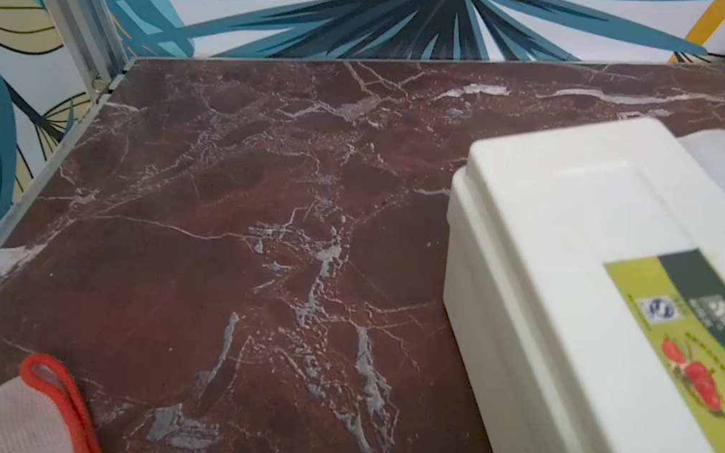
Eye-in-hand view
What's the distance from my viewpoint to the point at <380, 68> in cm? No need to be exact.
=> The depth is 39 centimetres.
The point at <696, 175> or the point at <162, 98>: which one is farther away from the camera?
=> I think the point at <162, 98>.
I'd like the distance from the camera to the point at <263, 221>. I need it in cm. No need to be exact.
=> Looks like 29 centimetres.
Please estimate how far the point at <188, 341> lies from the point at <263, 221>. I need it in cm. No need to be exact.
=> I get 8 centimetres.
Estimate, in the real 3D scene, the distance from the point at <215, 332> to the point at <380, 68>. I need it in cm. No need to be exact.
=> Looks like 25 centimetres.
